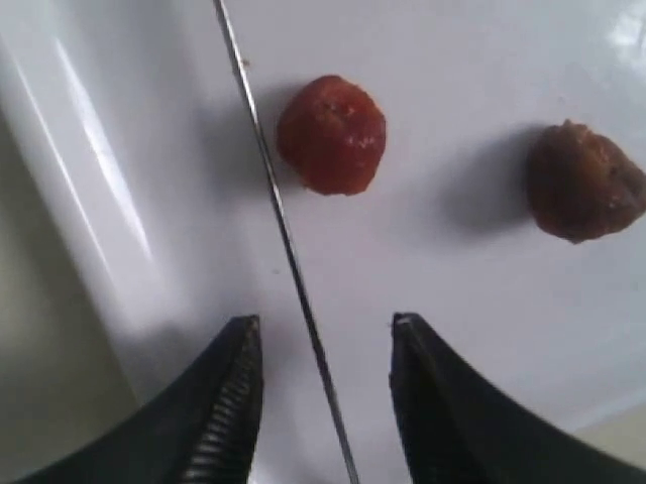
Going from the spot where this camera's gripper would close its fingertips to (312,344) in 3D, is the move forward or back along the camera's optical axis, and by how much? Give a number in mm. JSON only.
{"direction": "forward", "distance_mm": 19}

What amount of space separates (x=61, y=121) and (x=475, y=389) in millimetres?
99

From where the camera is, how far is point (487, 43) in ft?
0.414

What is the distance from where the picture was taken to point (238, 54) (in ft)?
0.377

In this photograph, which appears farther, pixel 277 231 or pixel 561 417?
pixel 561 417

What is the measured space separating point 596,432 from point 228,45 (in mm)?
172

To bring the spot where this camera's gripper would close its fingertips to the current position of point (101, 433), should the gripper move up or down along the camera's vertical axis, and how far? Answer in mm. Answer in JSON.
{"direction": "down", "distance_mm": 25}

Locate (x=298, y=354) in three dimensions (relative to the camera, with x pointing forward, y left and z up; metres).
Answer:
(0.139, 0.007, -0.038)

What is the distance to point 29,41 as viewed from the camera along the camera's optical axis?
10.3 cm

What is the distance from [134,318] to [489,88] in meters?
0.106

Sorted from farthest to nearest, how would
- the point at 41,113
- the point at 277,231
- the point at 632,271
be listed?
the point at 632,271 > the point at 277,231 > the point at 41,113

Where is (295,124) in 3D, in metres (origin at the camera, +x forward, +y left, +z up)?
(0.109, 0.006, 0.021)

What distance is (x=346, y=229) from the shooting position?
0.131m

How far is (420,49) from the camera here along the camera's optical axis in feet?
0.404

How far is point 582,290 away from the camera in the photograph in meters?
0.153

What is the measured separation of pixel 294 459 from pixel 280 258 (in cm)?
6.4

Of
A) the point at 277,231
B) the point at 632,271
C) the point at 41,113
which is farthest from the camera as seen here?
the point at 632,271

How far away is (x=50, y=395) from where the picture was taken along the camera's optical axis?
129mm

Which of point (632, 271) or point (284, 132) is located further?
point (632, 271)

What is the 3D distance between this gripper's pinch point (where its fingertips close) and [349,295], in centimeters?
2.1

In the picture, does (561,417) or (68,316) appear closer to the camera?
(68,316)

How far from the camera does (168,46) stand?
112 mm

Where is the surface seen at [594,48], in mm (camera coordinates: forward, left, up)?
(133, -72, 45)

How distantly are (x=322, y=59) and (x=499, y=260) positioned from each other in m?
0.076

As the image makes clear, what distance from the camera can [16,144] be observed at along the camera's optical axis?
110mm

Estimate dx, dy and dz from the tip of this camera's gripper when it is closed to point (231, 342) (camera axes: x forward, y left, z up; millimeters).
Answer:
(-21, 19, 8)

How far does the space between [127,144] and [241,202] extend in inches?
1.15
